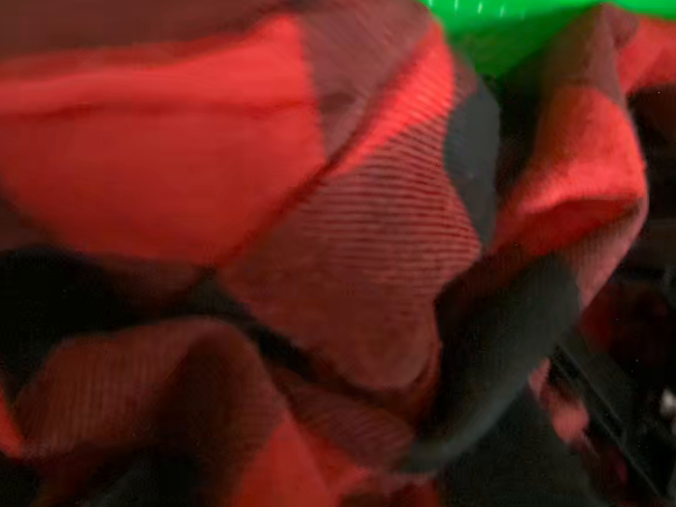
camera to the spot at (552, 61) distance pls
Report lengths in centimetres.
15.2
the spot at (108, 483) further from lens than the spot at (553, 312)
no
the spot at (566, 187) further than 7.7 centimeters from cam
yes
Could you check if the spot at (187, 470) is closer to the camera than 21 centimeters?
yes
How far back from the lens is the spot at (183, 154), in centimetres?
8.5
